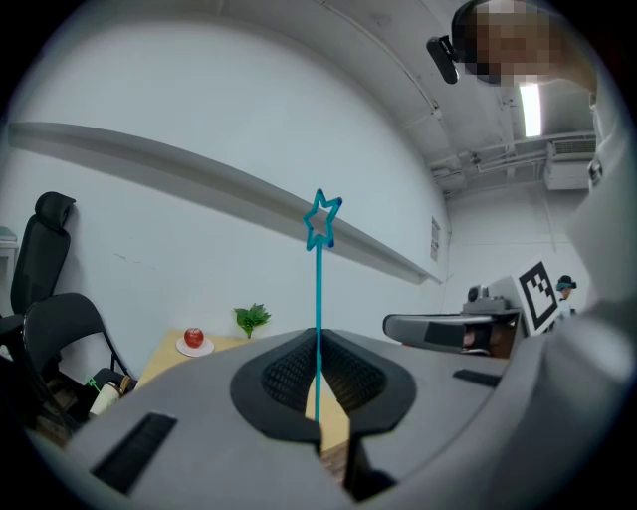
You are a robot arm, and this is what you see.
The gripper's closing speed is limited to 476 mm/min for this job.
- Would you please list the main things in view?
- Blue star stick, black gripper jaws, apple, plate, green leaves, table, black chairs, black-and-white marker, people
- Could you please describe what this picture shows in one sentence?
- A wide-angle view from a gripper shows a blue star-topped stick held upright between black jaws in a white-walled room, with a red apple on a plate, a green leafy item, black chairs and people nearby.
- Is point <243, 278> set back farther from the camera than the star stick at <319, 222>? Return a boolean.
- false
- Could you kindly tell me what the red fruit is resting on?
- A white plate
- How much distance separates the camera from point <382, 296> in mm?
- About 1352 mm from the camera.
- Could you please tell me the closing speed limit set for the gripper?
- 476 mm/min
